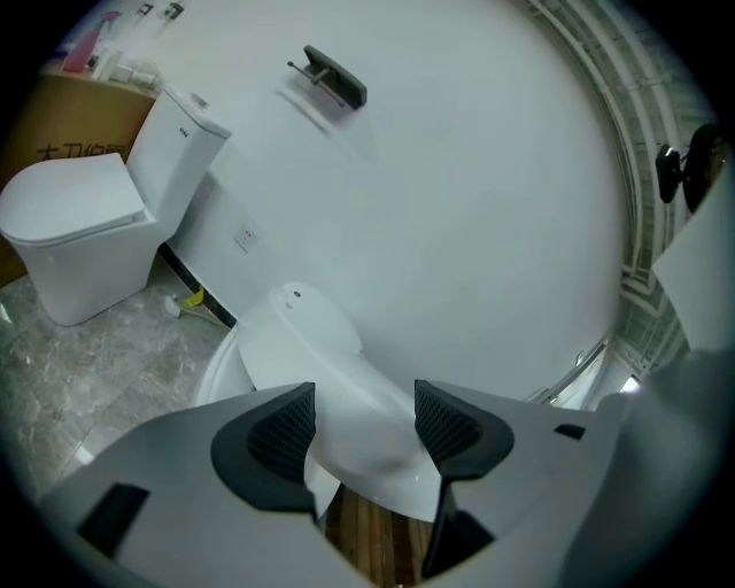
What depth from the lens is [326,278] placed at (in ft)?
2.139

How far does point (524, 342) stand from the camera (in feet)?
2.710

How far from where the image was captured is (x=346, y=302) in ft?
2.274

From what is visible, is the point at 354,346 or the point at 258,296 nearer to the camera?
the point at 354,346

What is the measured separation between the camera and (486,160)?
0.470 m

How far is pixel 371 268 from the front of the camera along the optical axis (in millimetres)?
640

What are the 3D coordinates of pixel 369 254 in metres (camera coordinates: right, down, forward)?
(0.015, -0.148, 0.618)

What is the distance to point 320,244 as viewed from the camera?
0.600 meters

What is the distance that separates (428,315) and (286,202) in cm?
71.3

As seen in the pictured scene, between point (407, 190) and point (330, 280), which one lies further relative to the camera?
point (330, 280)

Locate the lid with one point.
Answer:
(345, 391)

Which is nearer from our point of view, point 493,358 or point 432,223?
point 432,223

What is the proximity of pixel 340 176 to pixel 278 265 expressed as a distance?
15.62 inches

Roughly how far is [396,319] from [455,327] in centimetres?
29.3

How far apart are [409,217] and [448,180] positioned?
198 mm

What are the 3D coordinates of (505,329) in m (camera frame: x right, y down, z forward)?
(0.752, 0.182, 0.774)

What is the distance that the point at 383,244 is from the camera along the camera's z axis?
0.604 m

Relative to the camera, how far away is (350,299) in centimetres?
68.7
